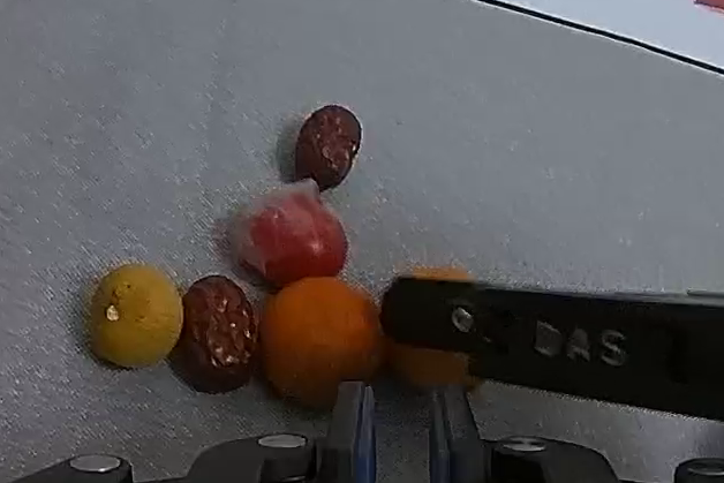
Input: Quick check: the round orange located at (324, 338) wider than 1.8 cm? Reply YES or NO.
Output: YES
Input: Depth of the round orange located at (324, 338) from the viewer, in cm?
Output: 23.5 cm
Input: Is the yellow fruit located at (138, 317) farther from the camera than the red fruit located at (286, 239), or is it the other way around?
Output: the red fruit
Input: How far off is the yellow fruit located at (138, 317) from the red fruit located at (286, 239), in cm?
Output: 5.4 cm
